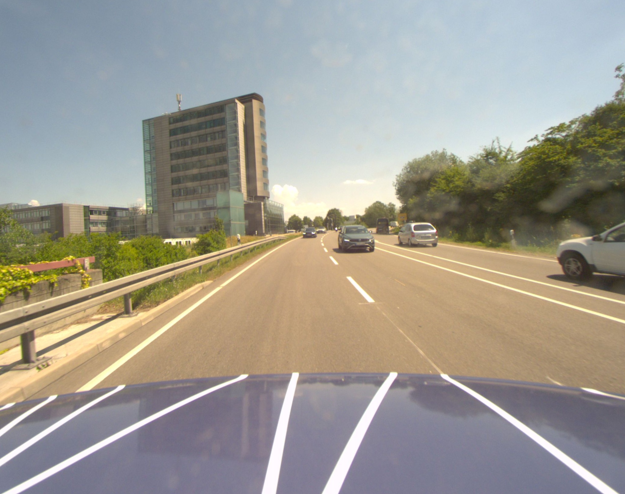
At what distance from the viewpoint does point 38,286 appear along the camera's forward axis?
460 centimetres

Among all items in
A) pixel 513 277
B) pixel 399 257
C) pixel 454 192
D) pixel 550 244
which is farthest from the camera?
pixel 454 192

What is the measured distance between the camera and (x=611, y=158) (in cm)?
1550

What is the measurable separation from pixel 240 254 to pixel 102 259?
419 inches

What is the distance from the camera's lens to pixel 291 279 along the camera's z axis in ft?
30.8

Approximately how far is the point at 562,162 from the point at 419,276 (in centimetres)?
1300

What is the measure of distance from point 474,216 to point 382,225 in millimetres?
18967

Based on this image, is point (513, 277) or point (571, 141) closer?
point (513, 277)

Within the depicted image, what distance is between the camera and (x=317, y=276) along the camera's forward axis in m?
9.71

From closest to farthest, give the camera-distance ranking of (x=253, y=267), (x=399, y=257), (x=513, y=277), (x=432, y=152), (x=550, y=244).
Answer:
1. (x=513, y=277)
2. (x=253, y=267)
3. (x=399, y=257)
4. (x=550, y=244)
5. (x=432, y=152)

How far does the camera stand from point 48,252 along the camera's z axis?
1455 centimetres

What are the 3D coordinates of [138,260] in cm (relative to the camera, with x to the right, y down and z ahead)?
(-1492, 112, 2410)

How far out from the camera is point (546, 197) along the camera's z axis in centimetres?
1855

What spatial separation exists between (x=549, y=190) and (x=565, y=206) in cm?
131

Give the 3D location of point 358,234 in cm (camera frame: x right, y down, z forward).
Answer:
(283, -78, 1823)

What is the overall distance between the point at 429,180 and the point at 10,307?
4384 cm

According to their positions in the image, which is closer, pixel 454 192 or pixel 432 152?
pixel 454 192

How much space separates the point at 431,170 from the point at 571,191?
2566 centimetres

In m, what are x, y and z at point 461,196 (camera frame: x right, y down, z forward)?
(14.49, -4.93, 28.94)

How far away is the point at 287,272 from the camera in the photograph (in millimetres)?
10824

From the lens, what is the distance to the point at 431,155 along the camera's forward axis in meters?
44.4

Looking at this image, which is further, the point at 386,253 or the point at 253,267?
the point at 386,253

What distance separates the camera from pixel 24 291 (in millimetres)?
4214
